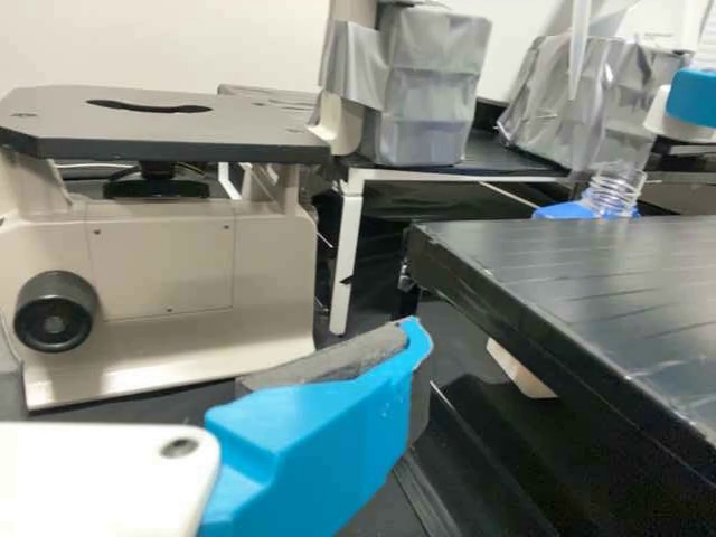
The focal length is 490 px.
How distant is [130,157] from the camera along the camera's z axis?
0.867ft

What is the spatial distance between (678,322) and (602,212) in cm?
17.9

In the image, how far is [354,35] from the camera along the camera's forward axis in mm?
342

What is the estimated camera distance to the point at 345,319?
0.438m

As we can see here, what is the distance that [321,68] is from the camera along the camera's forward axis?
38.6 centimetres

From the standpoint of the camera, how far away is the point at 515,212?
88.5 cm

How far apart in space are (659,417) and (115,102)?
1.200 feet

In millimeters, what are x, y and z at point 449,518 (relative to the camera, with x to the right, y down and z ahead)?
(53, 145, 286)

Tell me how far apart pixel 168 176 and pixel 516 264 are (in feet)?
0.820

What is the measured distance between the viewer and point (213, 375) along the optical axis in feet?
1.194

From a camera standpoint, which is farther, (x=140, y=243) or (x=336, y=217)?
(x=336, y=217)

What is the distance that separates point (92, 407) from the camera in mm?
332

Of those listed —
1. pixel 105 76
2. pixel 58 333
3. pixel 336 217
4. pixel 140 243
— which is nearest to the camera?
pixel 58 333

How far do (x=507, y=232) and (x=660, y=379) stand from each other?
135mm

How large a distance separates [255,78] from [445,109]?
1.934 feet

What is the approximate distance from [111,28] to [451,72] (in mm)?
650

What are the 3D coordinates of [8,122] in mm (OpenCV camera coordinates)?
(-186, -78, 262)

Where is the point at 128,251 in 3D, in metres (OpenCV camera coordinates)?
(-0.149, -0.011, 0.319)

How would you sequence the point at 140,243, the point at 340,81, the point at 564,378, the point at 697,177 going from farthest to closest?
1. the point at 697,177
2. the point at 340,81
3. the point at 140,243
4. the point at 564,378

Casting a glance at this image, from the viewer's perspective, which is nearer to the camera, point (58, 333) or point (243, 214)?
point (58, 333)

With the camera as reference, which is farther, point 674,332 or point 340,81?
point 340,81

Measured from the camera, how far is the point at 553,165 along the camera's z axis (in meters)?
0.484

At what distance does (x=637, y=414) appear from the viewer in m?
0.156
